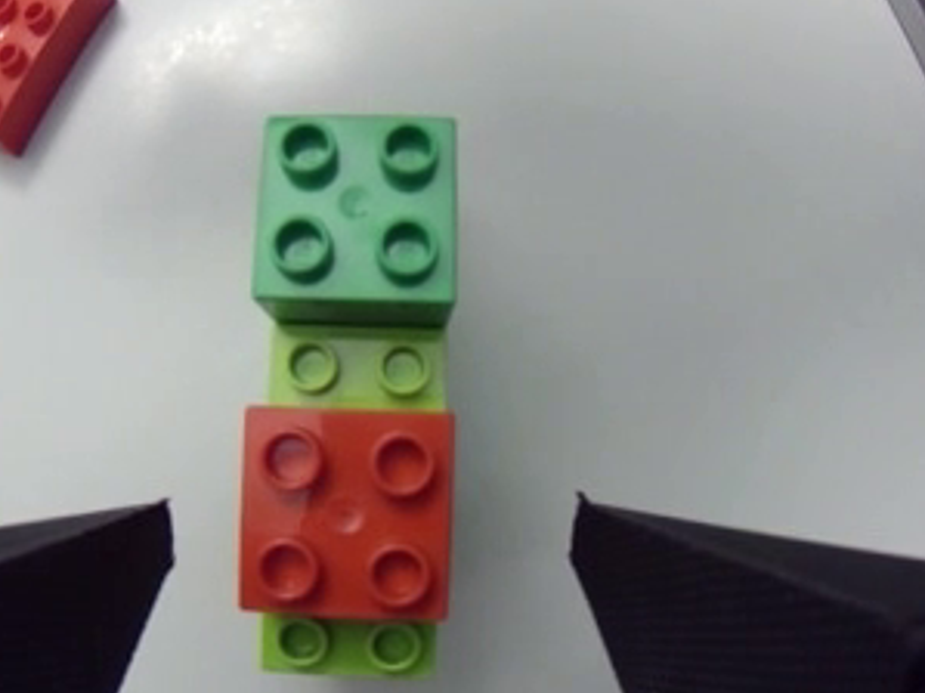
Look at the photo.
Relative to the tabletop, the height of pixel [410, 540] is 76 millimeters.
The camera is 180 millimeters above the tabletop.
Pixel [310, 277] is 78 millimeters above the tabletop.
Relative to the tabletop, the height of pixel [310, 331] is 63 millimeters.
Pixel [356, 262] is 77 millimeters above the tabletop.
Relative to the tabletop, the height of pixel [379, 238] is 80 millimeters.
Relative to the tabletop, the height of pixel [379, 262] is 79 millimeters.
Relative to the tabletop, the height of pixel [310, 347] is 63 millimeters.
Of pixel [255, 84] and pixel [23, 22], pixel [23, 22] is higher.
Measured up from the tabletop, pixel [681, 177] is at 0 millimeters.
